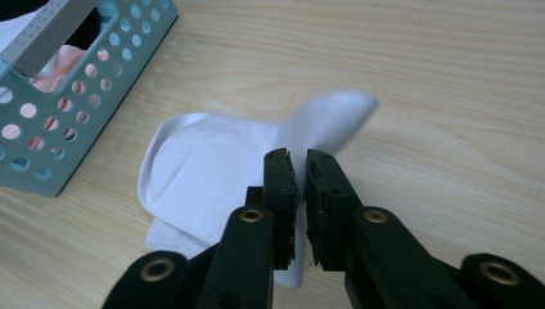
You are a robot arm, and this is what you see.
Looking through the camera, pixel (256, 31) is about 237 mm away.
Looking through the camera, pixel (435, 240) is about 149 mm away.
Looking through the camera, pixel (90, 258) is about 177 mm away.
Looking through the camera, pixel (396, 175) is about 166 mm away.
Looking through the camera, pixel (86, 164) is about 209 mm away.
Looking through the camera, pixel (157, 168) is about 187 mm away.
